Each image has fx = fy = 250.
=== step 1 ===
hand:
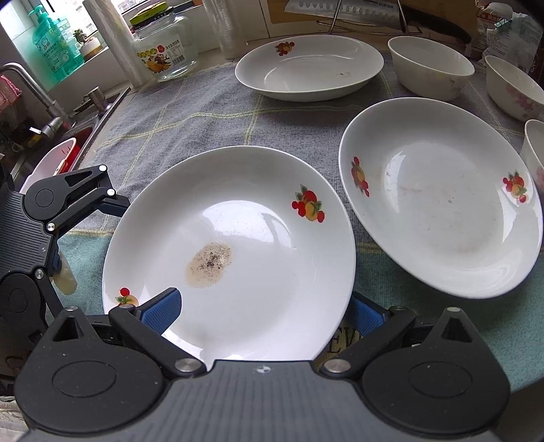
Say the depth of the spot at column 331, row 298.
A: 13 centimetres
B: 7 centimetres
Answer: A
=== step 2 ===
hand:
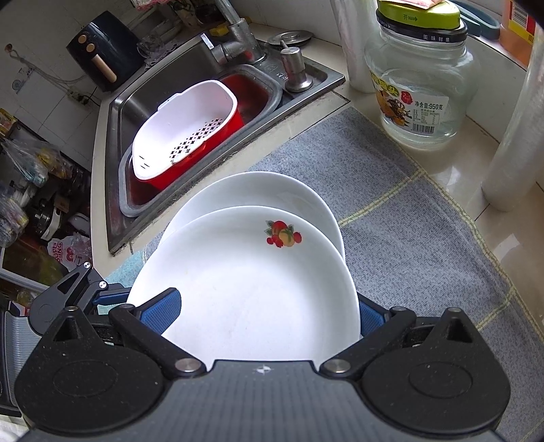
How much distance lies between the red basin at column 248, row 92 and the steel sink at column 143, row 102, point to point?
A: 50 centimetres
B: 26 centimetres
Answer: A
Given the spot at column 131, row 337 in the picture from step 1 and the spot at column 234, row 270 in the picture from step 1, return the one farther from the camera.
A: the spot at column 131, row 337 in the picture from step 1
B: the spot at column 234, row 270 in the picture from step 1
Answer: B
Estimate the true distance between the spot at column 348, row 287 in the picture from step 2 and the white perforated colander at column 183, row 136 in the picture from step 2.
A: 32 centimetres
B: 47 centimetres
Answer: B
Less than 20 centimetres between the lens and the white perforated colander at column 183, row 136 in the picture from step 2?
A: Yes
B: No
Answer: B
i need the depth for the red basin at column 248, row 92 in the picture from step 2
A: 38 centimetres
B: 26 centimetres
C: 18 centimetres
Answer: A
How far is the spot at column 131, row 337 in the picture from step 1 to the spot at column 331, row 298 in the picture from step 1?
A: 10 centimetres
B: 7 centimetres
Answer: A
